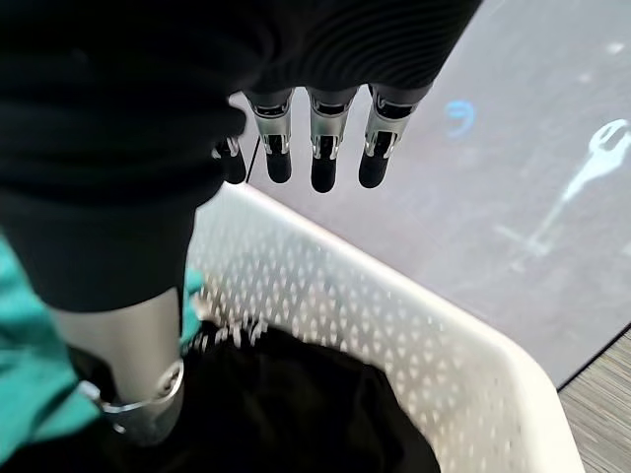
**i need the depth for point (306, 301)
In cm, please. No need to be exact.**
Around 26 centimetres.

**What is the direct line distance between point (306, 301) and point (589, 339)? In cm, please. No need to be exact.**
I get 41 centimetres.

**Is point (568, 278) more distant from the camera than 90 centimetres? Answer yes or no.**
No

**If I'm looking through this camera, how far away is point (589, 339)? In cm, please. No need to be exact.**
I'd estimate 41 centimetres.

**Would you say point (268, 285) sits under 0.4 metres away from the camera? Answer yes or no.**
Yes

